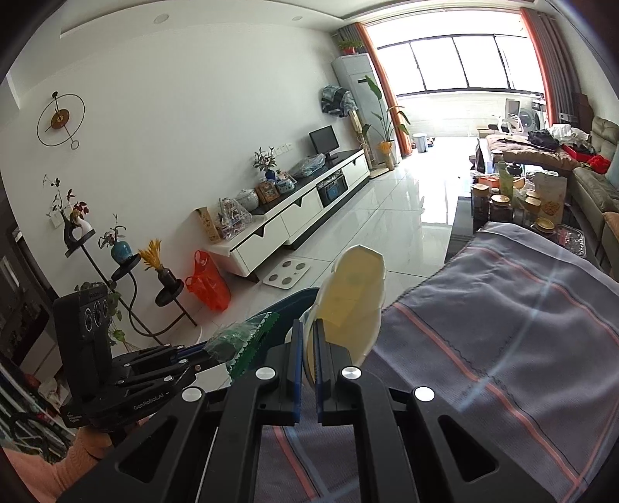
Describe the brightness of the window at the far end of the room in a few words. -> Very bright, washed-out white
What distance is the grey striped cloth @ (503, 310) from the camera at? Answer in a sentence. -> The grey striped cloth @ (503, 310) is at a depth of 0.16 meters.
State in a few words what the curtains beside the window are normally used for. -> Blocking light and giving privacy
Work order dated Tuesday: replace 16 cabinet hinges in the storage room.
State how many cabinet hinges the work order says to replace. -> The work order says to replace 16 cabinet hinges.
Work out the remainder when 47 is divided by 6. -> The remainder is 5.
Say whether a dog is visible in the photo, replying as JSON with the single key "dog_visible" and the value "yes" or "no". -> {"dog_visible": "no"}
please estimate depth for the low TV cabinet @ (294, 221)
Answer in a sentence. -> The range from the camera to the low TV cabinet @ (294, 221) is 1.79 meters.
